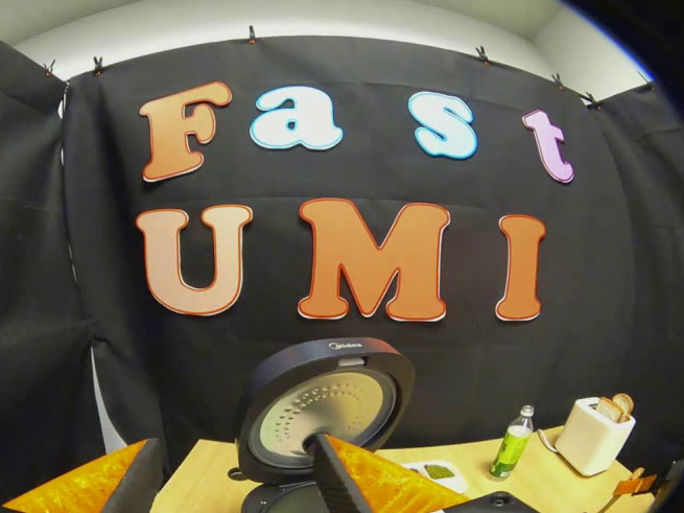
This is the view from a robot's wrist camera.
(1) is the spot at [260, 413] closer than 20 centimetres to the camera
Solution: No
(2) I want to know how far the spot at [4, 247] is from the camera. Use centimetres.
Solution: About 48.4 centimetres
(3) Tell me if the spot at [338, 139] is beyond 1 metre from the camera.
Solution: No
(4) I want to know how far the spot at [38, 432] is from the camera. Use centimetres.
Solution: About 45.1 centimetres
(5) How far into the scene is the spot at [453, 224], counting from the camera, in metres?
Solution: About 0.789 metres
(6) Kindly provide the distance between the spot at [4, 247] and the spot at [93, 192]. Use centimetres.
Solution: About 36.6 centimetres
